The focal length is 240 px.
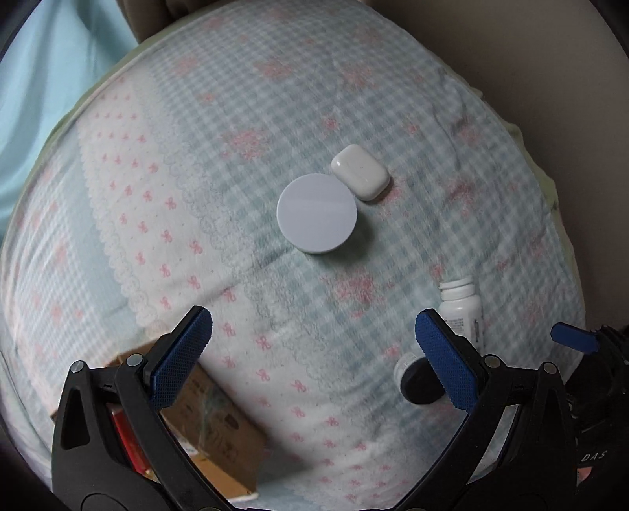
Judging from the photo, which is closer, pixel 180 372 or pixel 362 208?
pixel 180 372

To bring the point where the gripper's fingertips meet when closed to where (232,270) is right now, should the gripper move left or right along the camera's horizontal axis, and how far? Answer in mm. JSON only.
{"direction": "left", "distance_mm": 81}

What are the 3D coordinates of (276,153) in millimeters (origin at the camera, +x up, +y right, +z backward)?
(103, -40, -245)

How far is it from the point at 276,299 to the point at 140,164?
0.812 ft

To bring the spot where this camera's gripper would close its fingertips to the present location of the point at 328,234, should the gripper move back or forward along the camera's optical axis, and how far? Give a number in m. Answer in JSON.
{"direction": "forward", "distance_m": 0.078}

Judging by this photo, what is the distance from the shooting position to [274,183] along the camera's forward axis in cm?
24.2

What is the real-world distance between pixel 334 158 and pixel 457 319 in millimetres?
207

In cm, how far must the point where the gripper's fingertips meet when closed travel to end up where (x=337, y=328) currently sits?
11.2

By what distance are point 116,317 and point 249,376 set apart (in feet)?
0.638

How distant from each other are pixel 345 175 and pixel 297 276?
4.38 inches

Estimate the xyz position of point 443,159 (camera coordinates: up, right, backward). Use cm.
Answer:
(10.7, 15.5, -24.6)

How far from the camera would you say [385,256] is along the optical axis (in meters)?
0.237

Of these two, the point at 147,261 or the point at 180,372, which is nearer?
the point at 180,372

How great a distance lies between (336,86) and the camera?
253 millimetres

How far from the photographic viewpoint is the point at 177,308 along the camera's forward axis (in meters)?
0.231

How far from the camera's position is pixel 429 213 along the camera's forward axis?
24.0 cm

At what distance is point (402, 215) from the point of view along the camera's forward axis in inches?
9.45

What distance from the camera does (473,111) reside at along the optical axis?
25.0 cm

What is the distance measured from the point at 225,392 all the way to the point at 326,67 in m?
0.420

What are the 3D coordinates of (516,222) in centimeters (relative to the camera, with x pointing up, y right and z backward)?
(3.6, 27.2, -23.8)

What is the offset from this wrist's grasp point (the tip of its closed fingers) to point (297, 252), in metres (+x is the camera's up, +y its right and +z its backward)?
(0.032, -0.015, -0.106)

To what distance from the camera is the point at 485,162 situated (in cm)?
24.7

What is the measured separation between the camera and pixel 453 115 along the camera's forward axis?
250mm

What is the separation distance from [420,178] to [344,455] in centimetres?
33.9
